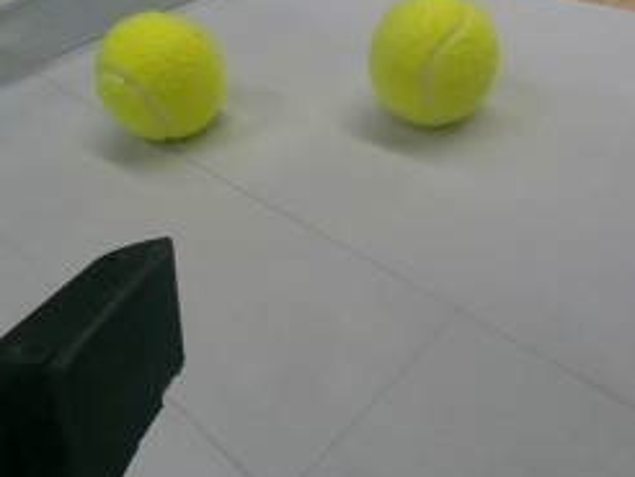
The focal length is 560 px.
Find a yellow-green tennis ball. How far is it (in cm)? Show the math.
Pixel: (158, 58)
Edge pixels: (96, 76), (223, 76)
Apparent size = 223 − 96 = 127 px
Actual size ≈ 6.2 cm
Distance from the camera = focal length × actual size / apparent size = 560 × 6.2 / 127 = 27.3 cm
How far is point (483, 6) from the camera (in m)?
0.42
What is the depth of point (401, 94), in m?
0.28
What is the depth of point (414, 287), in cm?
22.2
